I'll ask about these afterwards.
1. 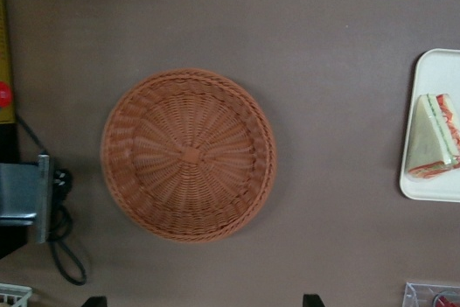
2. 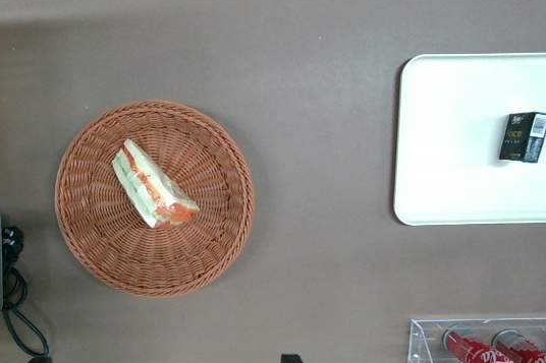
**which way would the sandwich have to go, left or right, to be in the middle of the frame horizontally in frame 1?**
left

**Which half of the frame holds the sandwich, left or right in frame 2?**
left

